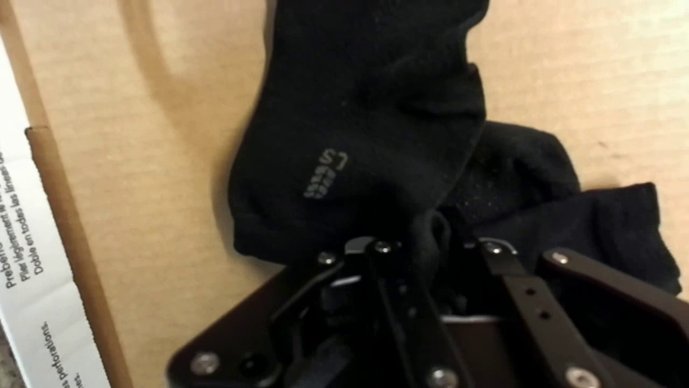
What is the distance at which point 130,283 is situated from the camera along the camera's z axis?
19.2cm

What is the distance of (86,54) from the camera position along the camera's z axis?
165 millimetres

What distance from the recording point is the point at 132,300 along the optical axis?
0.637 ft

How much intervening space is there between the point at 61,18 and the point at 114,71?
29 millimetres

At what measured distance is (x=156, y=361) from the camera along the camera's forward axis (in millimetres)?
203

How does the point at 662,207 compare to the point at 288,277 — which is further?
the point at 662,207

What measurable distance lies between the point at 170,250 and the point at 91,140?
60mm

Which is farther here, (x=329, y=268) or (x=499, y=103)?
(x=499, y=103)

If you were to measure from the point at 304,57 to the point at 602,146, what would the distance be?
126 millimetres

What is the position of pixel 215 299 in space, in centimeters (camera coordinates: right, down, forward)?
(-6.4, 5.1, 19.2)

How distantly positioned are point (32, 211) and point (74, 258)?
0.098 ft

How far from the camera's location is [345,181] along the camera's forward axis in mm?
157

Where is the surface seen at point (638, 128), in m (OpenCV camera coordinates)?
(0.117, -0.027, 0.158)

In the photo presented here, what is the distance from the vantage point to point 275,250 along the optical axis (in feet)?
0.551

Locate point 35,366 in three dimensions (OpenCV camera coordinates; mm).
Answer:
(-135, 74, 171)

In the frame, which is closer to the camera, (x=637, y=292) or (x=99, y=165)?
(x=637, y=292)

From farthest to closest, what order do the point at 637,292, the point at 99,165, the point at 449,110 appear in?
the point at 99,165 > the point at 449,110 > the point at 637,292

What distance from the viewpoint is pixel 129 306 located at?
0.195 m

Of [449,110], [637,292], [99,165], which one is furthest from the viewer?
[99,165]

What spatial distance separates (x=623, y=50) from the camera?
15.1 cm

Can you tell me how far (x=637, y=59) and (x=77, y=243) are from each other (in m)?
0.253

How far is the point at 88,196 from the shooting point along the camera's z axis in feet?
0.595

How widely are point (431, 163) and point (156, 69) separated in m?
0.120
